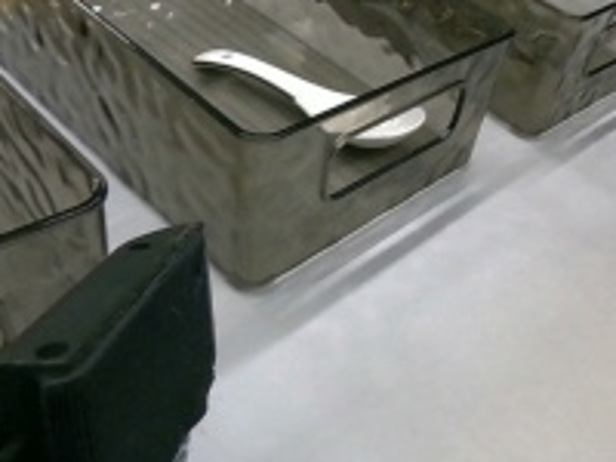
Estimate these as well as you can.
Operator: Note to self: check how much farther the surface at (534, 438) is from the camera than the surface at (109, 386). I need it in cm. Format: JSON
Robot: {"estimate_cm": 15.9}
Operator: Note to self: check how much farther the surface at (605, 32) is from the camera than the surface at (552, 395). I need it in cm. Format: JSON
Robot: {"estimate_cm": 9.2}
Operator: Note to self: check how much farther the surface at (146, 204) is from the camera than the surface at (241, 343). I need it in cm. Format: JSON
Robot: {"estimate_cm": 4.4}
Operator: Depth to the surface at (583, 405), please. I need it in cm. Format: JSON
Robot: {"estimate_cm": 24.1}
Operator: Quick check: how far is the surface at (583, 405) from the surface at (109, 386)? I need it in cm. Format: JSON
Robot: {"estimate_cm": 21.7}
